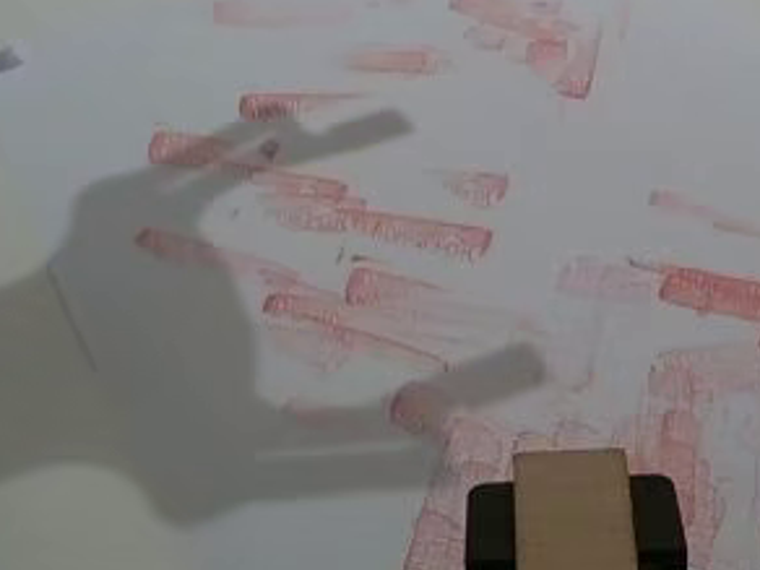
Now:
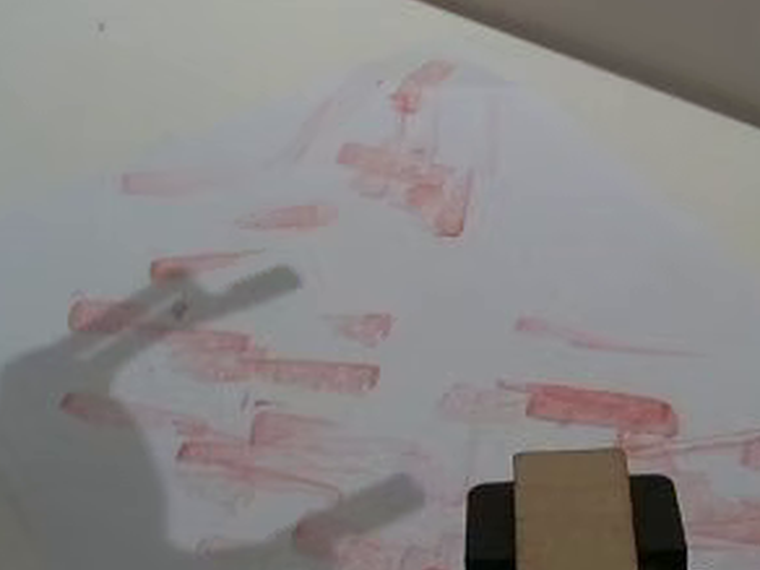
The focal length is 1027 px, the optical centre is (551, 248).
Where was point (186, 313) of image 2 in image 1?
[277, 154]
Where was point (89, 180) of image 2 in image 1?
[177, 4]
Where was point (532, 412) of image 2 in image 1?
[665, 296]
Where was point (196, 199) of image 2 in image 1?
[294, 33]
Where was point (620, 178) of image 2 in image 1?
out of view
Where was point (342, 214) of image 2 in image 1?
[455, 63]
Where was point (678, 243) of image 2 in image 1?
out of view
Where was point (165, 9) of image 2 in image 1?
out of view
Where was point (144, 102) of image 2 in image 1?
out of view
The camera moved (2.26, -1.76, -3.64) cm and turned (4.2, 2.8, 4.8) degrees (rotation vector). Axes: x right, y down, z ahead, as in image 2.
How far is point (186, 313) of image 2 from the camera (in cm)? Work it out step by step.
Match in image 1: (277, 154)
Lens distortion: small
With the camera's turn undone = (277, 154) rotated by (-4.2, -2.8, -4.8) degrees = (220, 254)
Shift in y = 254 - 313 = -59 px
Pixels from centre = 254 - 248 = 6 px
Depth = (focal length × move down - pixels from centre × move ahead) / shift = (1027 × (-1.76) - 6 × (-3.64)) / (-59) = (-1807.52 - (-21.84)) / (-59) = -1785.68 / (-59) = 30.3 cm
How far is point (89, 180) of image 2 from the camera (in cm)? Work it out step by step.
Match in image 1: (177, 4)
Lens distortion: small
With the camera's turn undone = (177, 4) rotated by (-4.2, -2.8, -4.8) degrees = (108, 112)
Shift in y = 112 - 180 = -68 px
Pixels from centre = 112 - 248 = -136 px
Depth = (focal length × move down - pixels from centre × move ahead) / shift = (1027 × (-1.76) - (-136) × (-3.64)) / (-68) = (-1807.52 - 495.04) / (-68) = -2302.56 / (-68) = 33.9 cm
